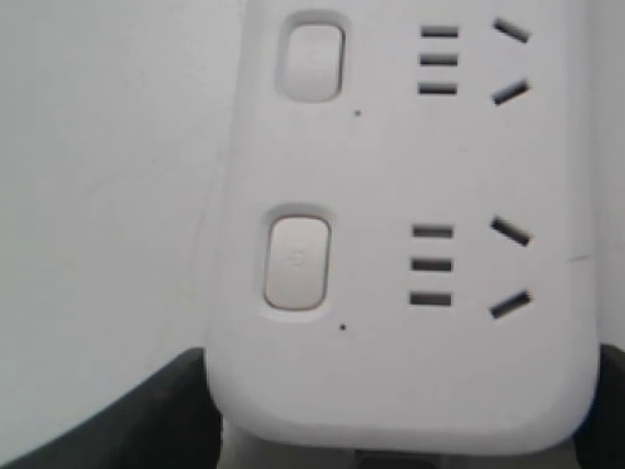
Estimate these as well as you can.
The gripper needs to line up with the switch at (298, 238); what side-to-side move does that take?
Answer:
left by 17 millimetres
